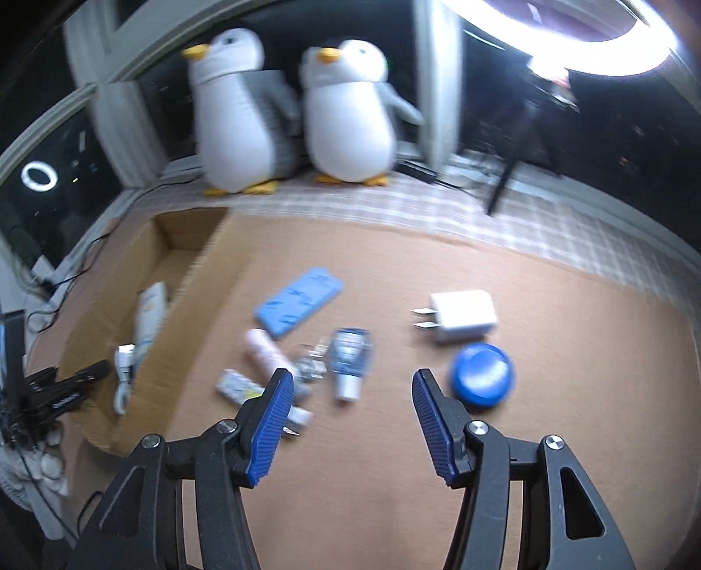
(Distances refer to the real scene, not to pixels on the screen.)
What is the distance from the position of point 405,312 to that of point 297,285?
0.103 metres

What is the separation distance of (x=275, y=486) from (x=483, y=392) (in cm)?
16.5

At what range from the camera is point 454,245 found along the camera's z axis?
10.46 inches

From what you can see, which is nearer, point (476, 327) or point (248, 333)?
point (476, 327)

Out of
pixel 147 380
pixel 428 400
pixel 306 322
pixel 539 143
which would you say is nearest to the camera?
pixel 428 400

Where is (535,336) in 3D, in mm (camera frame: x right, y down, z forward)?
(163, 28, 199)

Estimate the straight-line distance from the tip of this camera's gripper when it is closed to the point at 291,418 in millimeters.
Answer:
81

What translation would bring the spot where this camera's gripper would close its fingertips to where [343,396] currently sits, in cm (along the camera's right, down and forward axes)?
(-0.7, 2.8, 5.5)

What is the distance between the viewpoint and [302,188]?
14.24 inches

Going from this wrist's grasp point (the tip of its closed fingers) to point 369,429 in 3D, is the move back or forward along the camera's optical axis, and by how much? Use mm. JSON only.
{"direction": "forward", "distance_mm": 49}

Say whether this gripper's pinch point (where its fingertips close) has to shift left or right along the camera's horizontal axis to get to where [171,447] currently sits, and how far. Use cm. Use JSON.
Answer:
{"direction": "left", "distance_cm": 5.7}

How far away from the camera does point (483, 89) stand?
24.6 cm

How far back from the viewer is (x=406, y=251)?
26.7 cm

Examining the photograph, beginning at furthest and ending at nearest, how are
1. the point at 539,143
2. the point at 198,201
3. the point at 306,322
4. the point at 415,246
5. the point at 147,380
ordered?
1. the point at 198,201
2. the point at 539,143
3. the point at 415,246
4. the point at 306,322
5. the point at 147,380

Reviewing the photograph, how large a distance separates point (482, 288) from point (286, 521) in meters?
0.255

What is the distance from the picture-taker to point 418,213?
11.88 inches

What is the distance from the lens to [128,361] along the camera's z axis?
0.196m

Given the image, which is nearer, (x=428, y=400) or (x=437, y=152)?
(x=428, y=400)

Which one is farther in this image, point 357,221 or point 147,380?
point 357,221

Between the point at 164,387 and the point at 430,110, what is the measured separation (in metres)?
0.435

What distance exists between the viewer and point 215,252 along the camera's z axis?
0.725 feet

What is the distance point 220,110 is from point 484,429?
0.427 meters

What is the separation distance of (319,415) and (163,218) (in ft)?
1.018

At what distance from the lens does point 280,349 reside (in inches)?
8.74

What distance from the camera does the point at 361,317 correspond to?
231 mm

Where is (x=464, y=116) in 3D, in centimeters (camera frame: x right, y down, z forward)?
(16.2, -27.0, 29.6)

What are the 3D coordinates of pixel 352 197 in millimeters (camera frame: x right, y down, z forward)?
(2, -140, 334)
